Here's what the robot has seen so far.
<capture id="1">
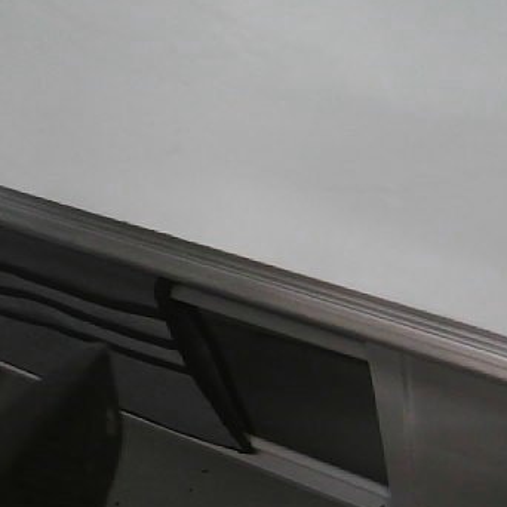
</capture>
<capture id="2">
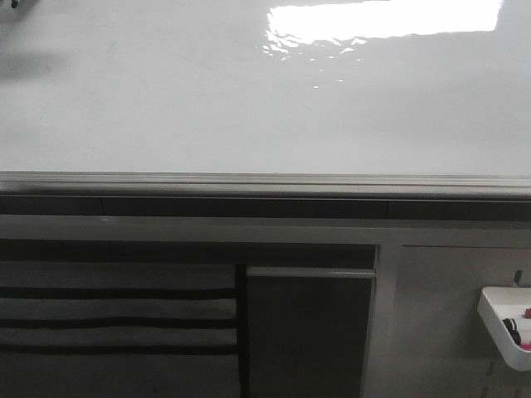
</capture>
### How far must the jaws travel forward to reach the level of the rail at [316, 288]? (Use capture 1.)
181 mm from the fingertips.

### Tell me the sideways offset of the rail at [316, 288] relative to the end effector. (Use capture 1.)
Maybe 13 mm to the left.

